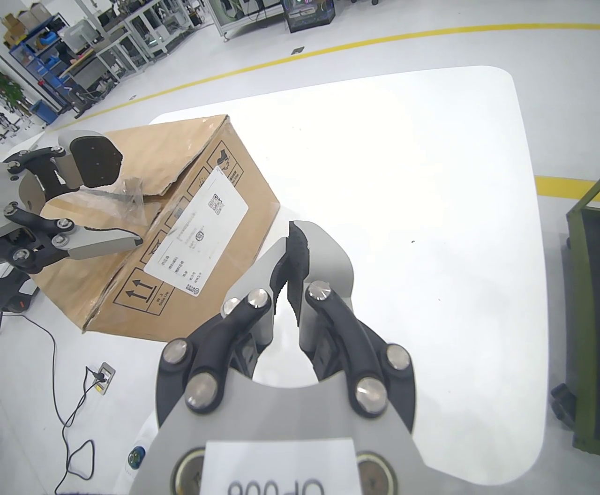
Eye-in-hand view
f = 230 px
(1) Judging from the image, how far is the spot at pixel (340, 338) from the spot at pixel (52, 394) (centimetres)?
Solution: 185.7 centimetres
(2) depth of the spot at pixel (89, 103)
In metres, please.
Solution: 4.076 metres
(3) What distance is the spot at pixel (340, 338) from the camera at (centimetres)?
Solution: 7.1 centimetres
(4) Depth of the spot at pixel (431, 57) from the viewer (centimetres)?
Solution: 138.2 centimetres
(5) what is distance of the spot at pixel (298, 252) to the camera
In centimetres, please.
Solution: 11.1 centimetres
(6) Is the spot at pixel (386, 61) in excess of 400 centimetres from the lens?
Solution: No
